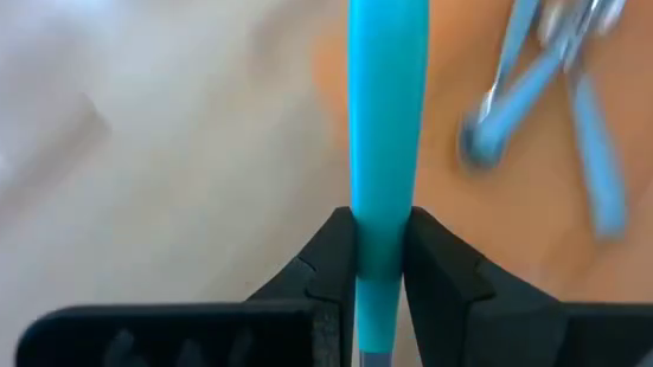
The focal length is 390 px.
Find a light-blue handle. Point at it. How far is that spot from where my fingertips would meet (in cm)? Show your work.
Where the fingertips would meet: pixel (379, 224), depth ≈ 11.0 cm
Light-blue handle: pixel (607, 199), depth ≈ 21.1 cm
Forward = object depth − fingertip depth = 21.1 − 11.0 = 10.1 cm
Right of the fingertips ≈ 13.6 cm
Down from the fingertips ≈ 0.4 cm
Straight-line distance = √(forward² + right² + down²) = √(10.1² + 13.6² + 0.4²) = 16.9 cm
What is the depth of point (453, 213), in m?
0.219
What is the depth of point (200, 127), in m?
0.233
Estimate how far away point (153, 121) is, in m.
0.233
